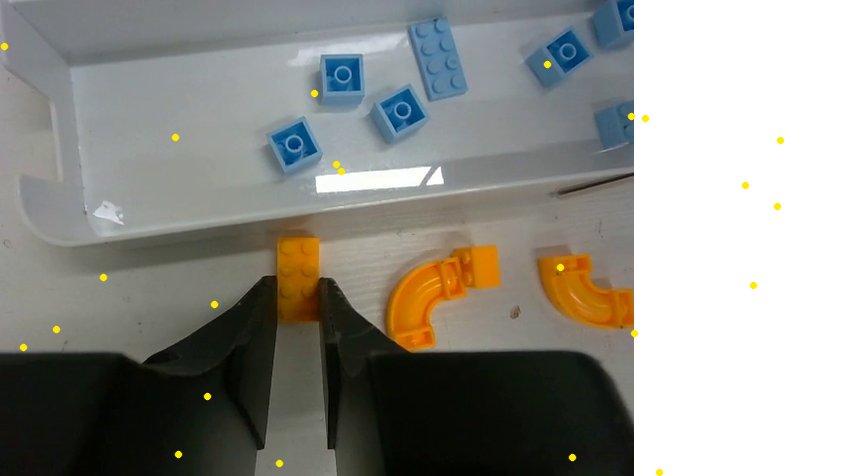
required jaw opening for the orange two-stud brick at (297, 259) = 1.5 cm
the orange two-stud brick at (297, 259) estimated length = 3.2 cm
